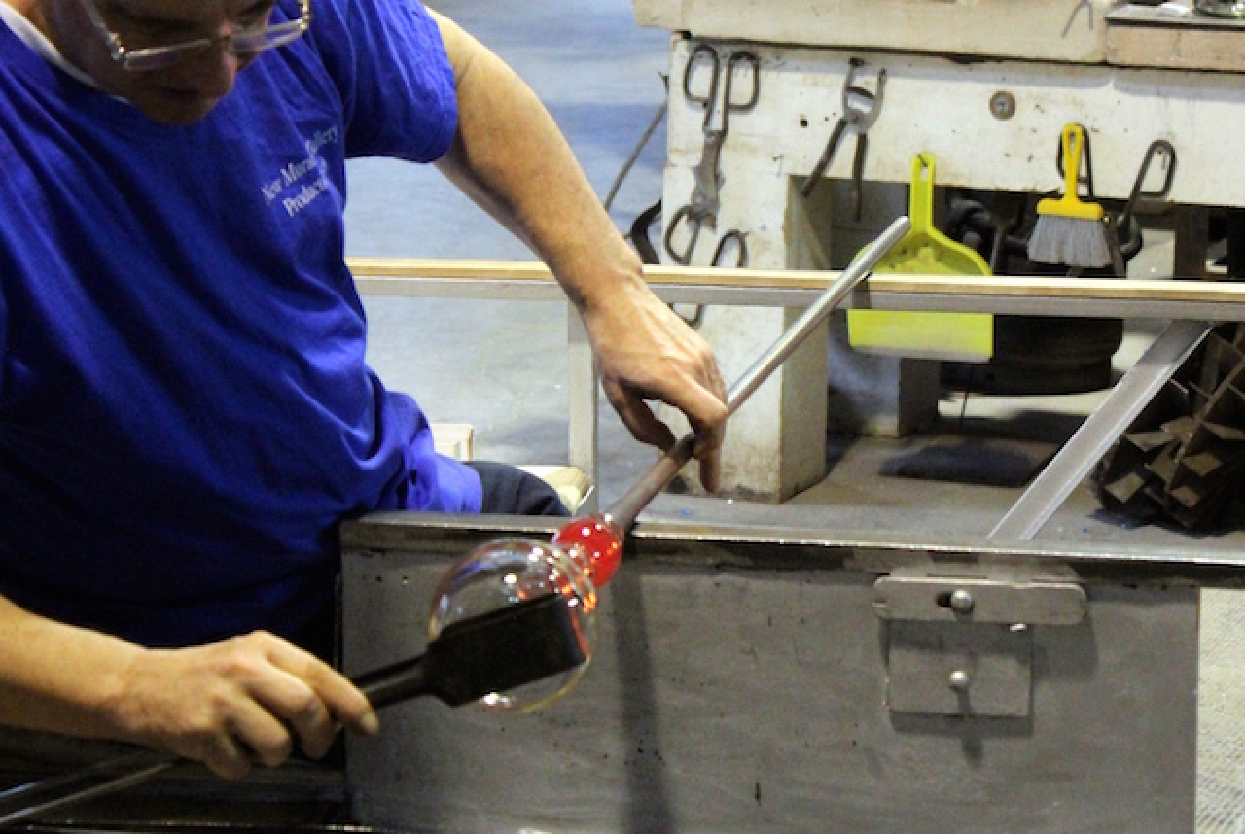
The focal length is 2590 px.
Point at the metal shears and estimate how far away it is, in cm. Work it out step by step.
Location: (714, 102)
Opposite edges: (683, 263), (732, 53)
Apparent size = sqrt((732 - 683)**2 + (263 - 53)**2) = 216 px
Actual size ~ 33.3 cm
Depth = focal length * actual size / apparent size = 2590 * 33.3 / 216 = 399.3 cm
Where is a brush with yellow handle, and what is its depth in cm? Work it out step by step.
Location: (1070, 218)
Opposite edges: (1068, 265), (1072, 125)
Apparent size = sqrt((1072 - 1068)**2 + (265 - 125)**2) = 140 px
Actual size ~ 21.4 cm
Depth = focal length * actual size / apparent size = 2590 * 21.4 / 140 = 395.9 cm
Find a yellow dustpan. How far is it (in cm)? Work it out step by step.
Location: (924, 261)
Opposite edges: (924, 358), (926, 154)
Apparent size = sqrt((926 - 924)**2 + (358 - 154)**2) = 204 px
Actual size ~ 31.4 cm
Depth = focal length * actual size / apparent size = 2590 * 31.4 / 204 = 398.7 cm
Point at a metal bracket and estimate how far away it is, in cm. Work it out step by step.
Location: (967, 640)
Opposite edges: (888, 660), (1086, 609)
Apparent size = sqrt((1086 - 888)**2 + (660 - 609)**2) = 204 px
Actual size ~ 18.6 cm
Depth = focal length * actual size / apparent size = 2590 * 18.6 / 204 = 236.1 cm
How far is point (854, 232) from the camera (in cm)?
436.4
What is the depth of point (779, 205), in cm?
404.6
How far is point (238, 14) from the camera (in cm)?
227.1
